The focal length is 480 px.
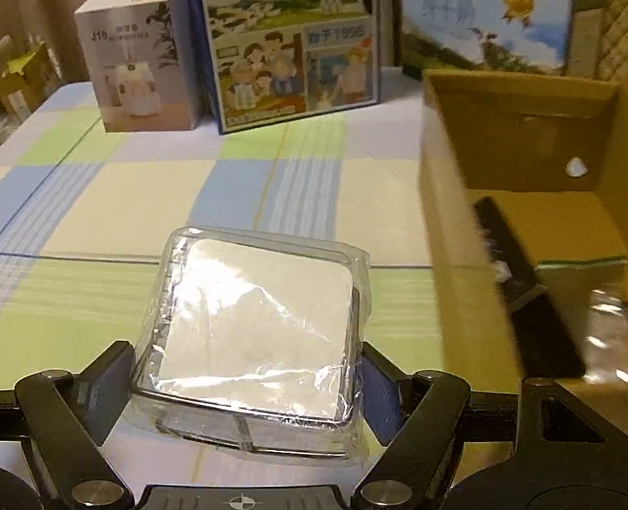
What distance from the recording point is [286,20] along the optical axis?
522 millimetres

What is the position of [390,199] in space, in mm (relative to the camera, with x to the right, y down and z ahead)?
(75, -54, 482)

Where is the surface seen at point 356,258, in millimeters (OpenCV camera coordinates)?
(13, 1, 147)

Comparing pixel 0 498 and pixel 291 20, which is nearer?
pixel 0 498

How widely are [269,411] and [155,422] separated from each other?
0.107 ft

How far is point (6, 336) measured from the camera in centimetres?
35.4

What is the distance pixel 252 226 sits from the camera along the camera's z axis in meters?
0.456

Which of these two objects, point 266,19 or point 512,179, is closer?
point 512,179

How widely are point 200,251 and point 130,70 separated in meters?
0.502

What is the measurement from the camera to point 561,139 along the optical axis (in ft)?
1.431

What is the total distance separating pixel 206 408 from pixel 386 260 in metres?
0.313

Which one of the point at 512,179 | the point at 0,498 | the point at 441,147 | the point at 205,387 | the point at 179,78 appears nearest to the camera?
the point at 0,498

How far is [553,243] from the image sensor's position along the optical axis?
42.4 centimetres

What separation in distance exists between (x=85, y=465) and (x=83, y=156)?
592 mm

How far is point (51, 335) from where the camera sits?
0.358 metres

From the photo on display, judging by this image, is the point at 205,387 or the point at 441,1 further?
the point at 441,1

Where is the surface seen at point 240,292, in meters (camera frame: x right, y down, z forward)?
(-0.020, 0.011, 0.137)

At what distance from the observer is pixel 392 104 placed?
25.14 inches

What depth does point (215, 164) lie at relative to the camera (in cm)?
54.1

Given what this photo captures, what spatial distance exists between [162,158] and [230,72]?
13.1 cm

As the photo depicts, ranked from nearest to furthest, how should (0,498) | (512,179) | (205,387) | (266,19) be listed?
(0,498) < (205,387) < (512,179) < (266,19)

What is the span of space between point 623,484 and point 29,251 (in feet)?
1.658

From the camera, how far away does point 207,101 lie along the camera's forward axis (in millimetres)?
631
